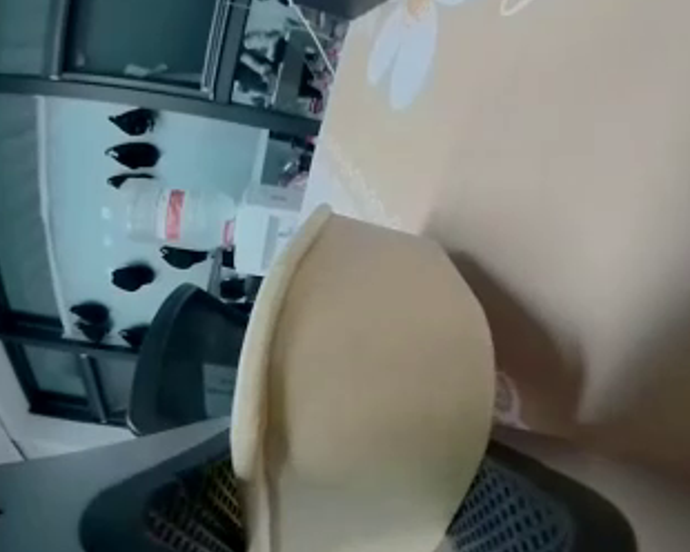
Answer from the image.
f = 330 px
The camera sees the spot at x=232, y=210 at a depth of 1.50 meters.
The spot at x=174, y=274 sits 2.43 meters from the camera.
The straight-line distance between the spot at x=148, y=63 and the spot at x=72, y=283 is 1.74 meters.
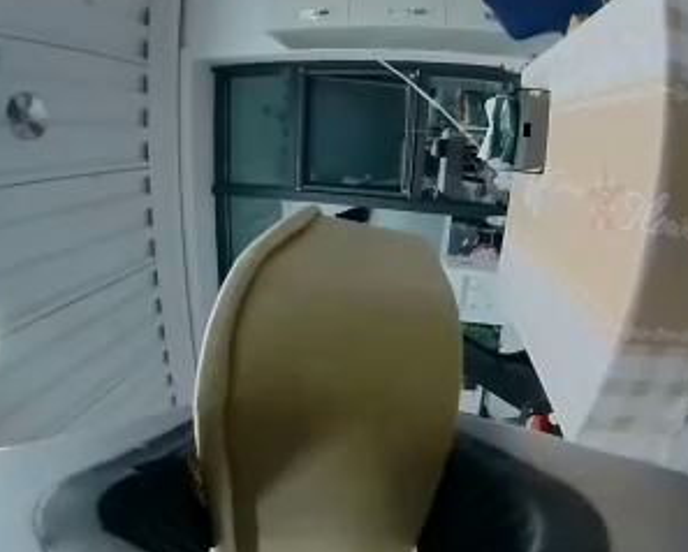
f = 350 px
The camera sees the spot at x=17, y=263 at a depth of 1.70 meters.
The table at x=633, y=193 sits 0.51 meters from the camera.
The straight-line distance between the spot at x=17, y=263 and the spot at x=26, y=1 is 1.67 meters.
